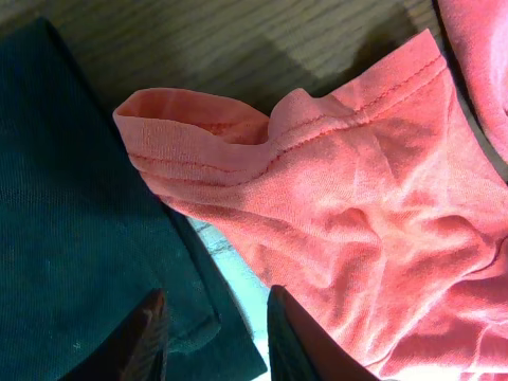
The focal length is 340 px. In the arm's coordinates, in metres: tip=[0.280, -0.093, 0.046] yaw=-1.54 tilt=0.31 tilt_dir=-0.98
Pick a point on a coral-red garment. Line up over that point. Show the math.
Coral-red garment: at (501, 31)
Going straight down, the gripper lands at: (183, 242)
Offset right in the image: about 0.137 m
Offset up in the image: about 0.086 m
Image right, in the arm's axes = (cos(yaw), sin(yaw)) = (cos(-1.54), sin(-1.54)) = (0.031, -1.000)
Image up, in the arm's axes = (-sin(yaw), cos(yaw)) = (1.000, 0.031)
Move = offset right * image right + offset up * image up = 0.137 * (0.031, -1.000) + 0.086 * (1.000, 0.031) = (0.090, -0.134) m
New position = tip + move = (0.280, -0.093) + (0.090, -0.134) = (0.370, -0.227) m
Distance to move = sqrt(0.090^2 + (-0.134)^2) = 0.161 m
Already lined up (within 0.02 m)? 0.161 >= 0.02, so no
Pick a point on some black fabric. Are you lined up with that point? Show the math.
Black fabric: at (33, 239)
Going straight down, the gripper lands at: (183, 242)
Offset right in the image: about -0.056 m
Offset up in the image: about 0.007 m
Image right, in the arm's axes = (cos(yaw), sin(yaw)) = (cos(-1.54), sin(-1.54)) = (0.031, -1.000)
Image up, in the arm's axes = (-sin(yaw), cos(yaw)) = (1.000, 0.031)
Move = offset right * image right + offset up * image up = -0.056 * (0.031, -1.000) + 0.007 * (1.000, 0.031) = (0.005, 0.056) m
New position = tip + move = (0.280, -0.093) + (0.005, 0.056) = (0.285, -0.037) m
Distance to move = sqrt(0.005^2 + 0.056^2) = 0.056 m
Lined up (within 0.02 m)? 0.056 >= 0.02, so no
